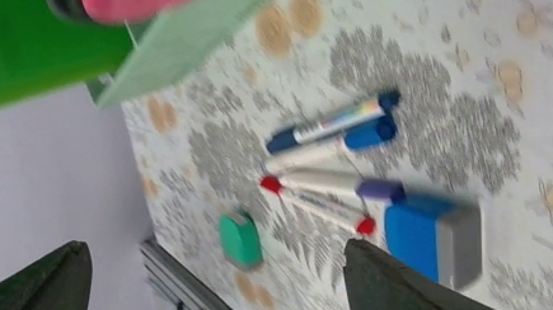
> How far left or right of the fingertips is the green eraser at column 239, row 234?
1.9 centimeters right
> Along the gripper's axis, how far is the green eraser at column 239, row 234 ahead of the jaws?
20.8 centimeters
